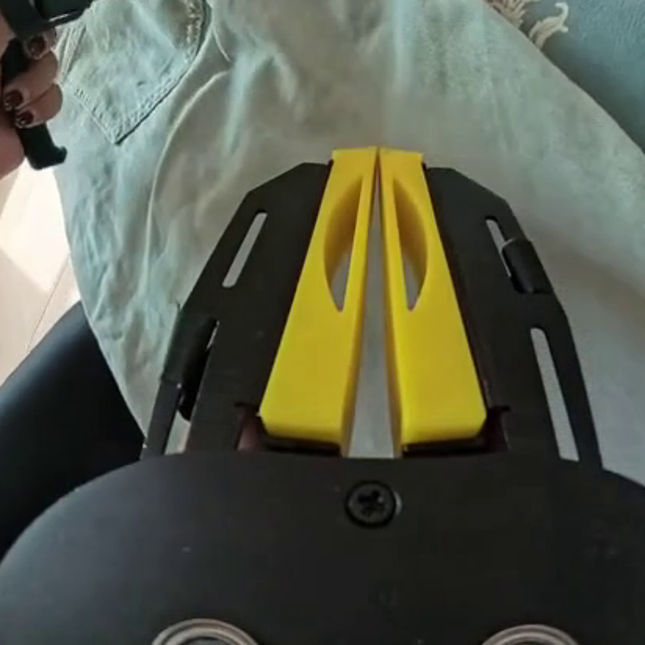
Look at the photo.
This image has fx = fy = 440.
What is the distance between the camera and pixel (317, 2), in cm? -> 20.0 centimeters
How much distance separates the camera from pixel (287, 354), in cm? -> 7.5 centimeters
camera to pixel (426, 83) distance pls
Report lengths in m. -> 0.176 meters
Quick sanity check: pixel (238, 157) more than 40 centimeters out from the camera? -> nope
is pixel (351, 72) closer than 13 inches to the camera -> yep
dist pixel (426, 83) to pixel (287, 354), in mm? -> 161 millimeters
